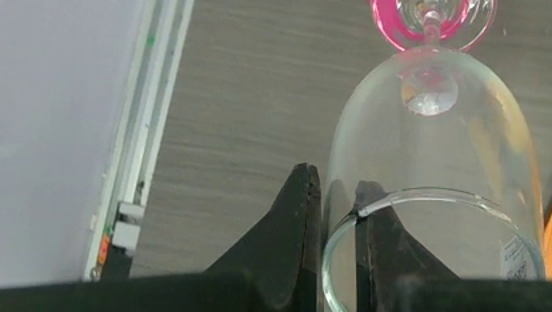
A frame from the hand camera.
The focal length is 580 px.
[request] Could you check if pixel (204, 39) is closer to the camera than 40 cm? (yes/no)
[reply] no
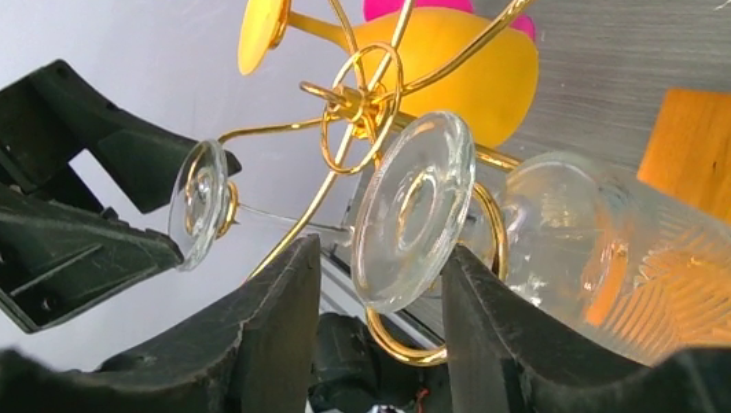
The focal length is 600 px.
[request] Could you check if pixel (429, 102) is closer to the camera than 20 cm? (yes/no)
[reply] no
